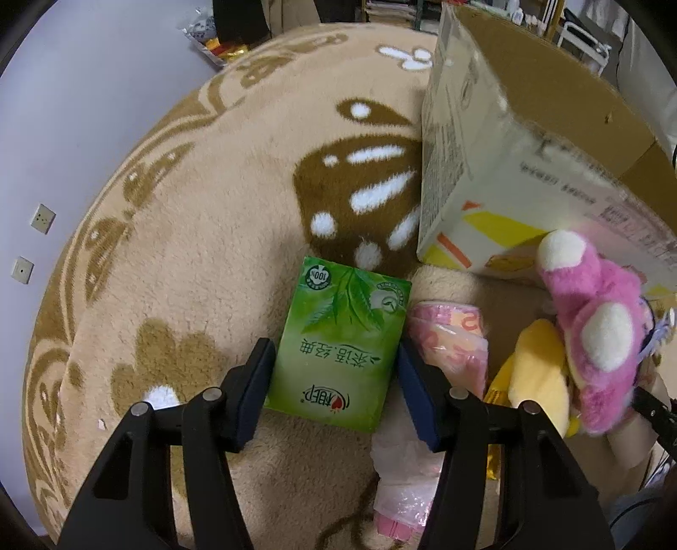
Q: Give the pixel coordinates of a round beige rug.
A: (203, 236)
